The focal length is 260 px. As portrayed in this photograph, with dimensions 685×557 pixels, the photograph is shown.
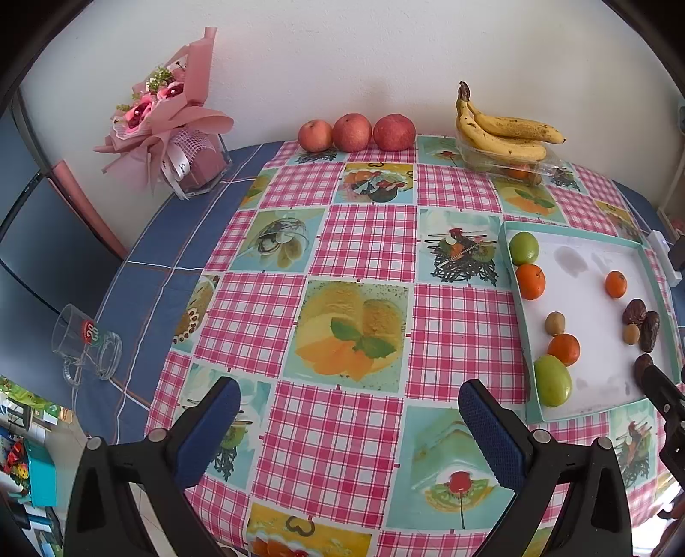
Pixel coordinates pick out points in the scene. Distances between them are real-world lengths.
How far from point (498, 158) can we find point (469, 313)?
0.257 meters

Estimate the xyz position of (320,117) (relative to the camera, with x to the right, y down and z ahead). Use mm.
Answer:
(-56, -399, 465)

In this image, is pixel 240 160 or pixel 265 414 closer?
pixel 265 414

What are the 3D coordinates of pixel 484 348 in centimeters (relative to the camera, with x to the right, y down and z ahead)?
(13.5, 4.5, 23.0)

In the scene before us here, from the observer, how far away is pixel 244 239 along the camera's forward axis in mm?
360

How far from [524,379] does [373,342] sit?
0.158m

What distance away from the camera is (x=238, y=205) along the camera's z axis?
41.0cm

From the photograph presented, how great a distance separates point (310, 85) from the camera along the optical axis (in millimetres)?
400

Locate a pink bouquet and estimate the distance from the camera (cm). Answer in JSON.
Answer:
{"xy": [171, 124], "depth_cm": 28.2}

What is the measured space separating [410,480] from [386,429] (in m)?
0.052

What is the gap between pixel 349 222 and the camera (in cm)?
34.1

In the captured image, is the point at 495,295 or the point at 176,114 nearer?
the point at 495,295

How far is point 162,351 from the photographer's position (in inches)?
11.24

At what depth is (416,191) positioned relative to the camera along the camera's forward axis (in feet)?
1.142

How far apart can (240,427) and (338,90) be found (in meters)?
0.588

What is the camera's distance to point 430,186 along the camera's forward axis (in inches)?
13.73

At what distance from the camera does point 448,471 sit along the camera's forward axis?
17.9 cm

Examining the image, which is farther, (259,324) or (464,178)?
(464,178)

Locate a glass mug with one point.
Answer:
(86, 347)
